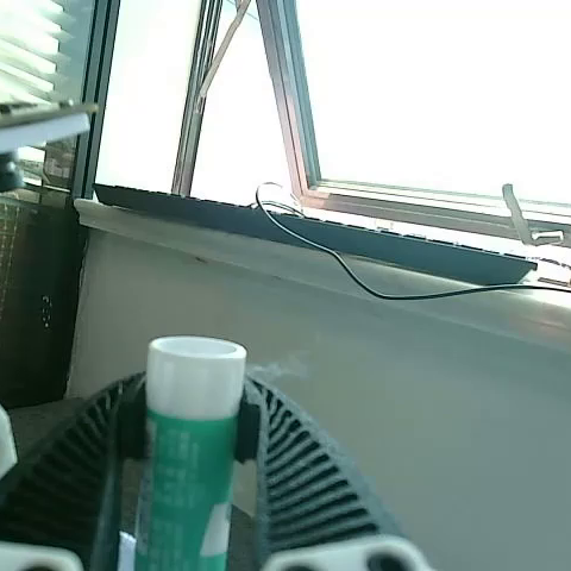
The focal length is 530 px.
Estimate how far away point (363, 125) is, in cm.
88.0
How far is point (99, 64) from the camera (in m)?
0.671
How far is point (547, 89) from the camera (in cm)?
68.8
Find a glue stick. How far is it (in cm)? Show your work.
Pixel: (186, 501)
Endpoints: (148, 452), (234, 458)
Size in the image = sqrt((234 - 148)^2 + (458 - 452)^2) = 86 px
Actual size ≈ 1.9 cm
Distance from the camera = focal length * actual size / size in the image = 530 * 1.9 / 86 = 11.7 cm
